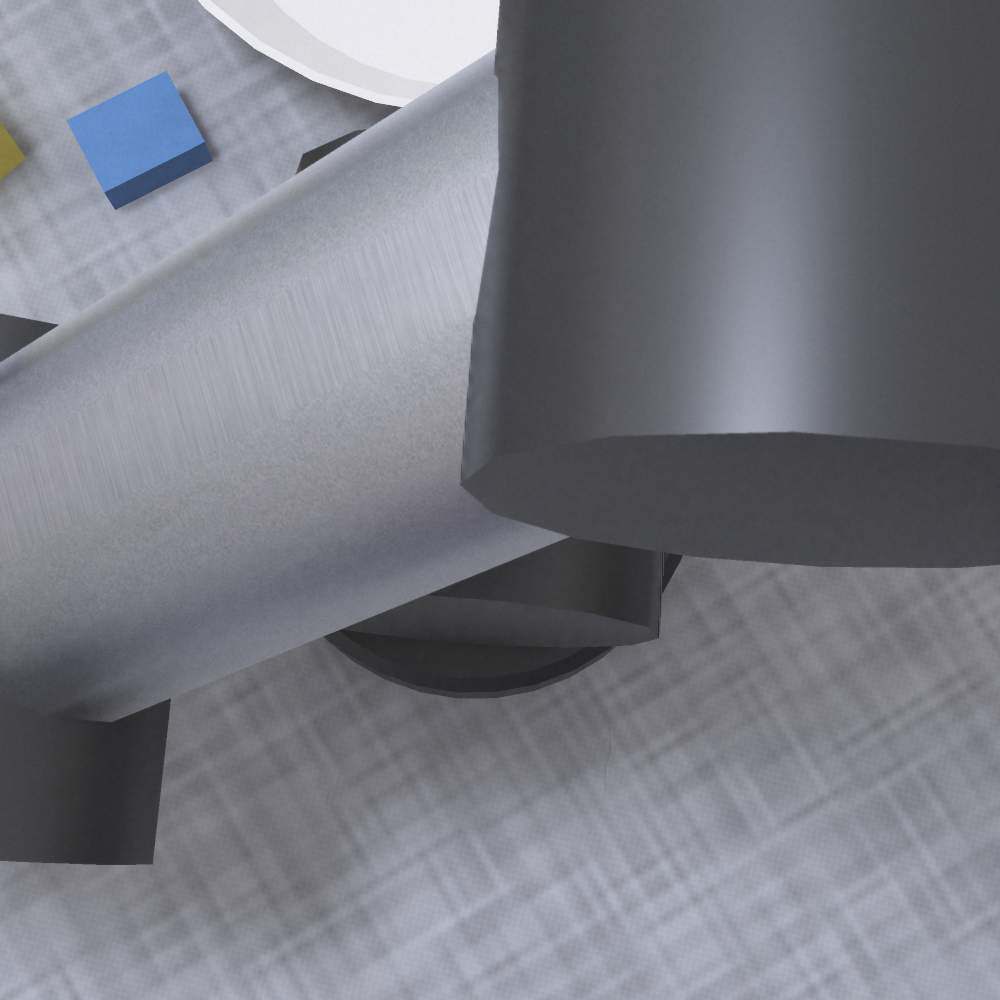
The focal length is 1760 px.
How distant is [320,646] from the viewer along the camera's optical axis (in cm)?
55.7

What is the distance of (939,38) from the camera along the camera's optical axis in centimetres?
22.1

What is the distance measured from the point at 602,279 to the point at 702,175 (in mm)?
18

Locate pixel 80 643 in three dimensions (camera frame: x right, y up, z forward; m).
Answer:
(-0.082, -0.028, 0.342)

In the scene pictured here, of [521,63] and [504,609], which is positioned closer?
[521,63]

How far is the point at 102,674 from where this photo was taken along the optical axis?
1.148 ft

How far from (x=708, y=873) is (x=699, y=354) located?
0.355 meters

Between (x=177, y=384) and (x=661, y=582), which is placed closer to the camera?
(x=177, y=384)

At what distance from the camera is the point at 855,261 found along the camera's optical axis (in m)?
0.216

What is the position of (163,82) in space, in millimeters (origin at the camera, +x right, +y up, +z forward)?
(-110, 136, 574)

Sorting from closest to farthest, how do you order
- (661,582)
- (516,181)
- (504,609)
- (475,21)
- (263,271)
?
(516,181) < (263,271) < (504,609) < (661,582) < (475,21)

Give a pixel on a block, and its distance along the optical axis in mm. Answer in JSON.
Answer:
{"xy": [140, 140], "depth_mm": 570}

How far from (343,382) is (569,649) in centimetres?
25.3

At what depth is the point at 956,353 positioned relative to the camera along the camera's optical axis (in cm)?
21.4

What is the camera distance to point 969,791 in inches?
21.65

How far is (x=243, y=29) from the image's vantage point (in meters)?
0.547

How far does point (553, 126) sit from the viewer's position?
0.796 feet

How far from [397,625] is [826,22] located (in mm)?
271
